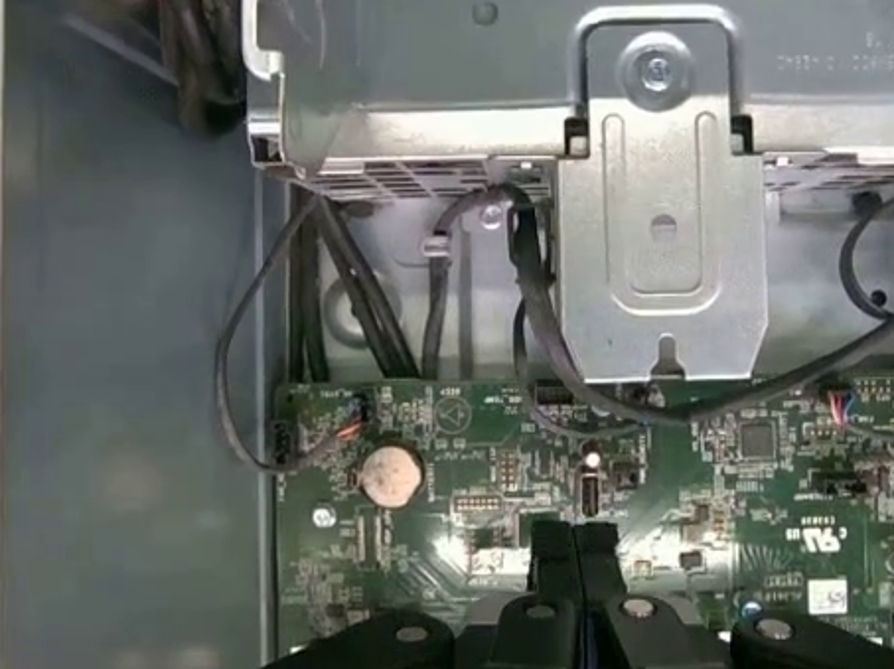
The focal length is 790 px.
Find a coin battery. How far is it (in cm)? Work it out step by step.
Pixel: (387, 474)
Edges: (369, 499), (413, 454)
Apparent size = sqrt((413 - 369)^2 + (499 - 454)^2) = 63 px
True size ≈ 2.1 cm
Depth = focal length * true size / apparent size = 790 * 2.1 / 63 = 26.3 cm
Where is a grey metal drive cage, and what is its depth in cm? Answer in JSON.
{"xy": [654, 6], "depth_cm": 18.4}
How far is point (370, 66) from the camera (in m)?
0.184
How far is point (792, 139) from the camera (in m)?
0.186
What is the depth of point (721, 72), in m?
0.184
